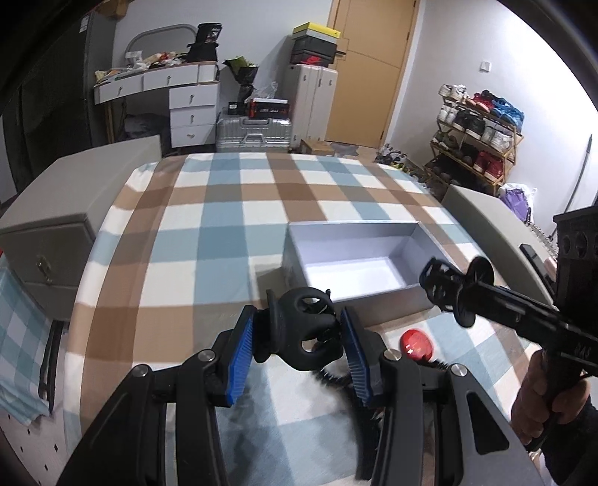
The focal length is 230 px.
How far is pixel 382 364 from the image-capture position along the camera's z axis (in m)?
0.07

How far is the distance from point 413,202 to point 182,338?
50.5cm

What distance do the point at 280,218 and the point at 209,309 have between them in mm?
175

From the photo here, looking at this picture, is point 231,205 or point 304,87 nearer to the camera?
point 231,205

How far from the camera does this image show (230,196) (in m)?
0.36

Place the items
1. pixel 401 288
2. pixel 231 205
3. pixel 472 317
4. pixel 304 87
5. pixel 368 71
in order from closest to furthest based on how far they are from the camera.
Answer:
1. pixel 472 317
2. pixel 401 288
3. pixel 231 205
4. pixel 304 87
5. pixel 368 71

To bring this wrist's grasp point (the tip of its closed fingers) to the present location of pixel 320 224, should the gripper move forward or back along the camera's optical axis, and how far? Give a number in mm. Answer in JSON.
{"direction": "forward", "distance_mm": 106}

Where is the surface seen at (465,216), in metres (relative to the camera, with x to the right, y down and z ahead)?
(0.419, -0.100, 0.467)

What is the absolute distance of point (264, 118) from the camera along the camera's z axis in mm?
1230

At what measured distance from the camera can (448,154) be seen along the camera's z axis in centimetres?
129.0

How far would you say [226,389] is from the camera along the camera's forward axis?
0.06m

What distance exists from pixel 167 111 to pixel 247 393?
6.883 ft

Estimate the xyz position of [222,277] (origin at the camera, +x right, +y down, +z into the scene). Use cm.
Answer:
(-8.5, 2.4, 24.5)

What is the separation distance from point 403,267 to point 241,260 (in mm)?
217

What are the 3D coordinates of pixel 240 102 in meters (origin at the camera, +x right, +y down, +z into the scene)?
(-0.392, -1.025, 1.257)

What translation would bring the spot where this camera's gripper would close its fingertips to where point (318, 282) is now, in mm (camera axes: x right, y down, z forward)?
(21, -5, 128)

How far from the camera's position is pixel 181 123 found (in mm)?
1260

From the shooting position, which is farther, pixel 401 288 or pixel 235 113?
pixel 235 113

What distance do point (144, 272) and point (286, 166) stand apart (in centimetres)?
36.6

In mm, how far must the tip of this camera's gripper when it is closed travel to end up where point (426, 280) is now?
85

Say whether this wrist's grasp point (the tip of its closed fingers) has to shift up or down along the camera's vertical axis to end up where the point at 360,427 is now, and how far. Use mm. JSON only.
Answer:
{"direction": "down", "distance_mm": 109}

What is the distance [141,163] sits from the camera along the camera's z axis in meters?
0.38

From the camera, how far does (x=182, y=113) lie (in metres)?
1.21

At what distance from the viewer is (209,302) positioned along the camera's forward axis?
0.718ft

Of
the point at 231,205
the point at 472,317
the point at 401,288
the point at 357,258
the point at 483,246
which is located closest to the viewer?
the point at 472,317

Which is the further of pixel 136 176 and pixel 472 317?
pixel 136 176

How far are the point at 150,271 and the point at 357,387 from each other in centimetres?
25.1
